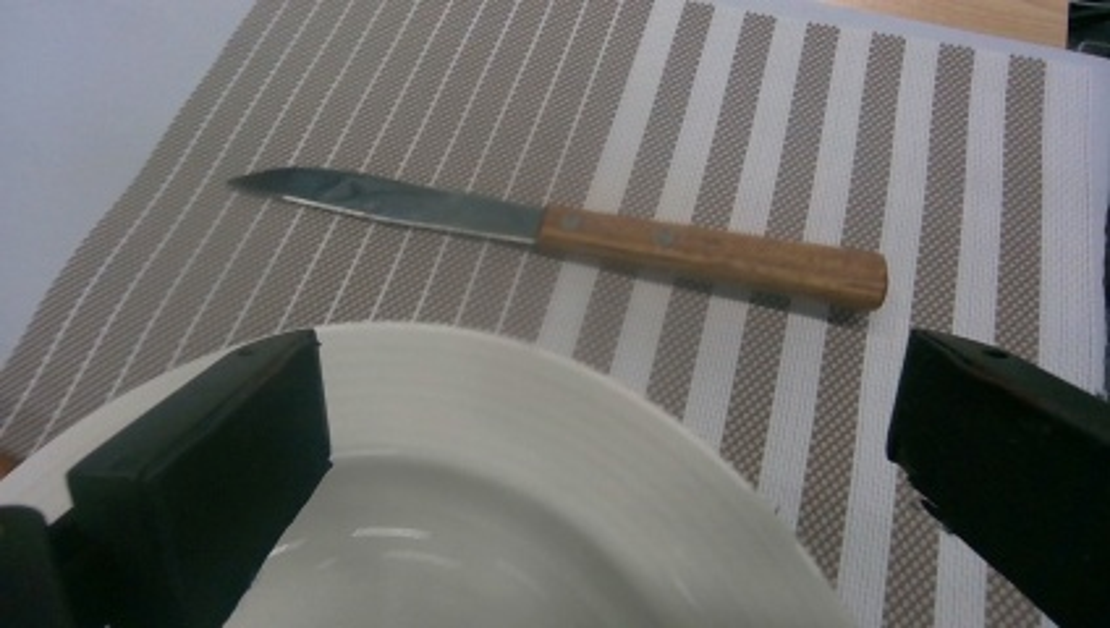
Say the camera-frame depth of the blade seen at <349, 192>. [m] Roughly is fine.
~0.19 metres.
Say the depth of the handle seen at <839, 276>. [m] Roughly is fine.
~0.15 metres.
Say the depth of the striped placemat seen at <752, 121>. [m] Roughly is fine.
~0.19 metres.
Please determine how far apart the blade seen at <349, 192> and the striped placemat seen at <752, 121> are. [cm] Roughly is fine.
~14 centimetres.
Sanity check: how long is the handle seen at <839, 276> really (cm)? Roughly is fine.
~10 centimetres.
